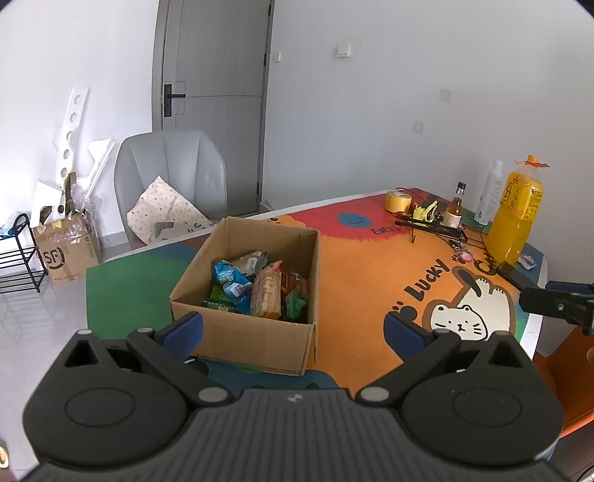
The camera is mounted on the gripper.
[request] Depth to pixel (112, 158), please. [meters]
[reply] 1.480
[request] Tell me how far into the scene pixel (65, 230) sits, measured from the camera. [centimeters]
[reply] 123.1
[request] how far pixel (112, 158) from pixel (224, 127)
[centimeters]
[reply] 86.5
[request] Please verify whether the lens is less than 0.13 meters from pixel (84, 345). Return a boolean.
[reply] true
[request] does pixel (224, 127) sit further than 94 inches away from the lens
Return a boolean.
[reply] false
